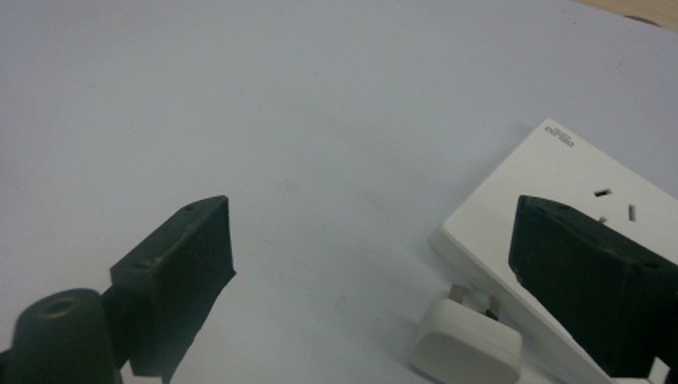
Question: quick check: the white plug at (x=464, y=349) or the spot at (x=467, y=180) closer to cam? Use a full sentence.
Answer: The white plug at (x=464, y=349) and the spot at (x=467, y=180) differ in depth, and the closer of them is the white plug at (x=464, y=349).

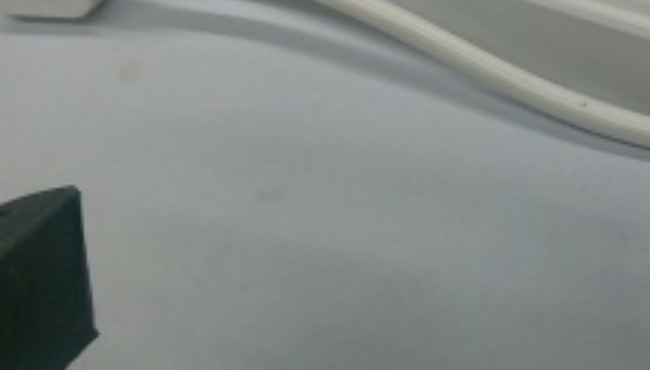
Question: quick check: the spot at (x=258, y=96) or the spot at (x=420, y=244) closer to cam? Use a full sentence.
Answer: The spot at (x=258, y=96) and the spot at (x=420, y=244) differ in depth, and the closer of them is the spot at (x=420, y=244).

